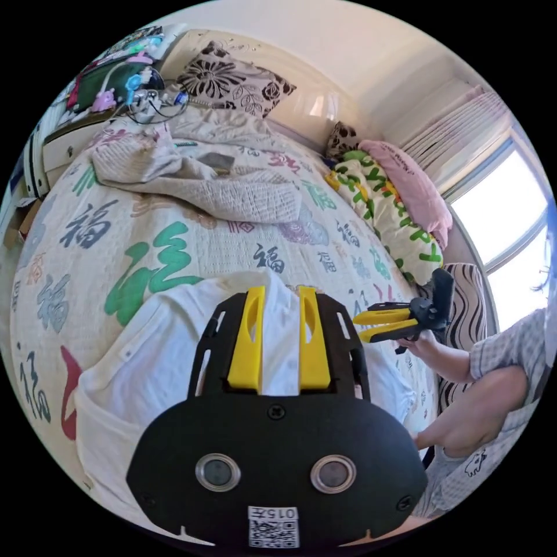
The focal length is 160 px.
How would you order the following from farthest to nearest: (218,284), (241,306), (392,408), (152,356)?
(392,408), (218,284), (152,356), (241,306)

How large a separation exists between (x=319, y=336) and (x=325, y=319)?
0.013 meters

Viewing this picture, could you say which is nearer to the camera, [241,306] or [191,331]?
[241,306]

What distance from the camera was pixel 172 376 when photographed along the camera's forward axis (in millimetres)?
158

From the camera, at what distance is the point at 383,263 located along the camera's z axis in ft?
2.341

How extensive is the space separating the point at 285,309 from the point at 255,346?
0.738ft

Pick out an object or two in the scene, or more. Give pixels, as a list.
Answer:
- shirt [145,371]

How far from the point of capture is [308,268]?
1.268ft

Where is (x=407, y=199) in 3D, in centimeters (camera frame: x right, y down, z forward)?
(87.5, -58.3, 83.2)

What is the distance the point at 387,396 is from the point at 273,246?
0.505 metres

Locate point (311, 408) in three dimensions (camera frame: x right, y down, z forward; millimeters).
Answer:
(11, 43, 46)

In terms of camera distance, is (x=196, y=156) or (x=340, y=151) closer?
(x=196, y=156)

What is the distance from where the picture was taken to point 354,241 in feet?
1.973

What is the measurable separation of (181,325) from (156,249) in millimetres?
125

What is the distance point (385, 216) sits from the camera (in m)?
0.845

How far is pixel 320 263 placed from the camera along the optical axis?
1.376 feet

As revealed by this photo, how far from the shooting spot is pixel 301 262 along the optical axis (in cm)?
38.5

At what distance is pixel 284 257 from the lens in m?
0.362
